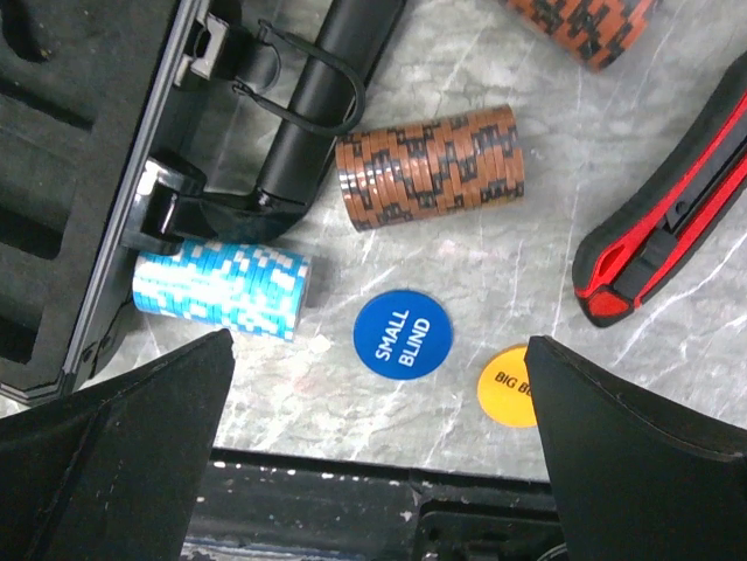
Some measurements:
the teal roll at (220, 288) measured width:
0.03 m
the teal roll at (220, 288) camera range:
0.21 m
the blue SMALL BLIND disc at (402, 333) width across:
0.05 m
spatial distance the handle at (319, 111) to the brown roll at (432, 166):
0.05 m
nearer item, the red-black knife vs the yellow disc at (508, 386):
the red-black knife
